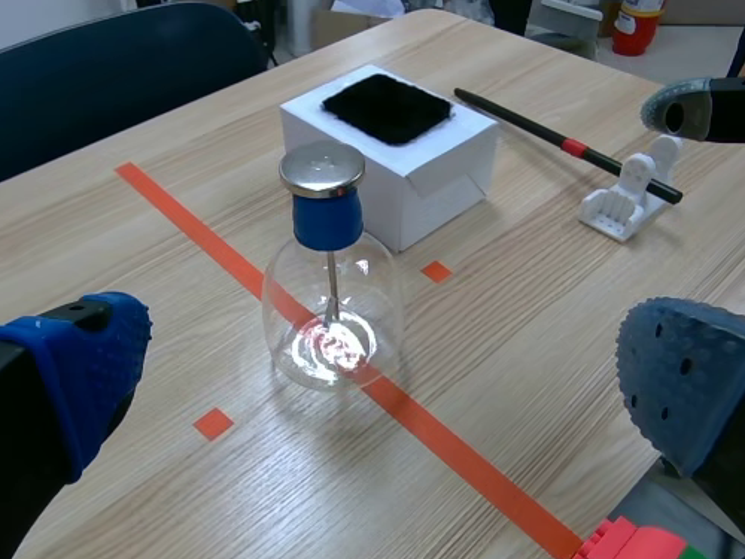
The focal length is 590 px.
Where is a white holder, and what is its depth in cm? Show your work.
Position in the image: (617, 210)
Endpoints: (597, 229), (679, 153)
Apparent span = √((679 - 597)² + (229 - 153)²) = 112 px
Real span ≈ 9.2 cm
Distance = focal length × real span / apparent span = 590 × 9.2 / 112 = 48.5 cm
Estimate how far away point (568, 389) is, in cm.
39.9
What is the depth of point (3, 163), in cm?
62.6
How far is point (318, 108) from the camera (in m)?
0.511
